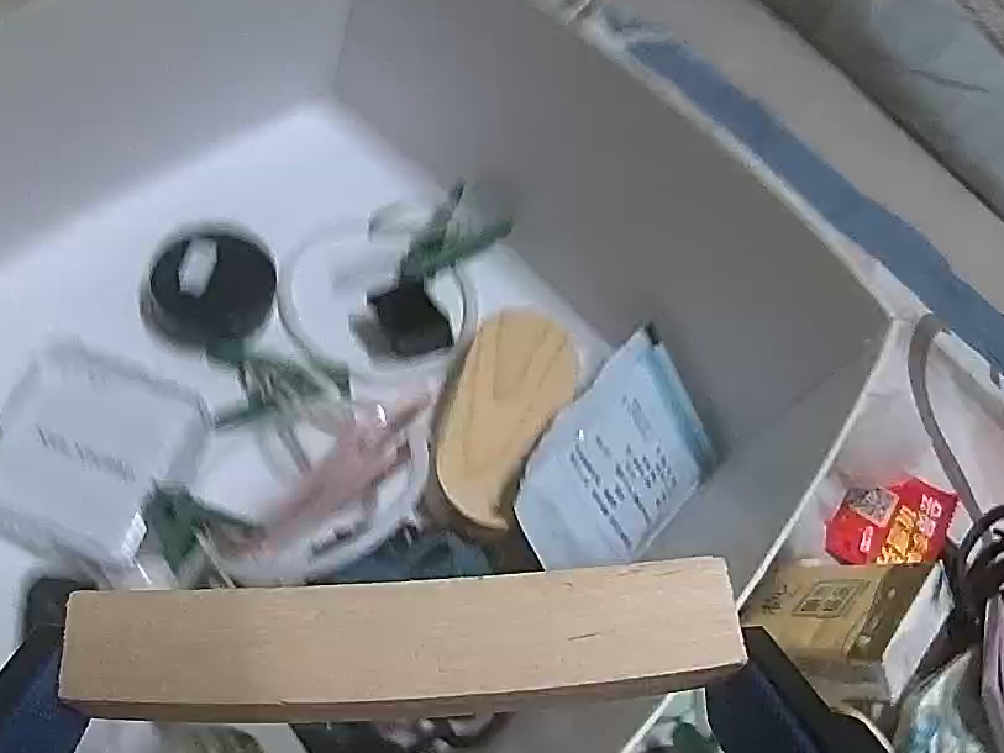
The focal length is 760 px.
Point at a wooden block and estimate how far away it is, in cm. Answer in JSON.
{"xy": [427, 648], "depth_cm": 9.8}
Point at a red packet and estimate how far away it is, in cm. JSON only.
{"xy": [879, 526], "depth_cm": 28.3}
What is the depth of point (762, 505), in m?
0.196
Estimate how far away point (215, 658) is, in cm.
9.7
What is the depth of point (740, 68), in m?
0.475
